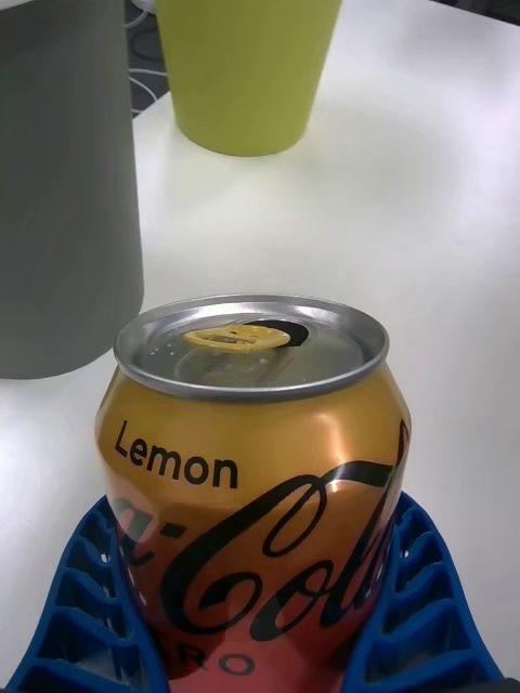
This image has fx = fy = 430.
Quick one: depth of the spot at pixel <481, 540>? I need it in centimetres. Approx. 27.9 cm
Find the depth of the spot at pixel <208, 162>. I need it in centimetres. Approx. 46.8 cm
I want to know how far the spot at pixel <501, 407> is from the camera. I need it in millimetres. Approx. 334 mm
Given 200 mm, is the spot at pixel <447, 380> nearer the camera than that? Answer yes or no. No
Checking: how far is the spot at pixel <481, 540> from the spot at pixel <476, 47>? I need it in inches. Approx. 30.2 in
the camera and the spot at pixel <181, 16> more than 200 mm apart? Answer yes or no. Yes
